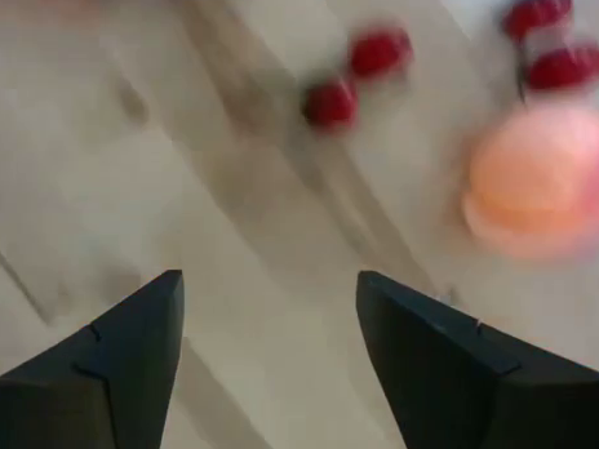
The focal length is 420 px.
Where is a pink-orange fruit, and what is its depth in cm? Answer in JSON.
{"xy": [550, 177], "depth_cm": 14.9}
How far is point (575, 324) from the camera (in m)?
0.194
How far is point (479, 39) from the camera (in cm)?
18.5
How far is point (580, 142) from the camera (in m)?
0.148
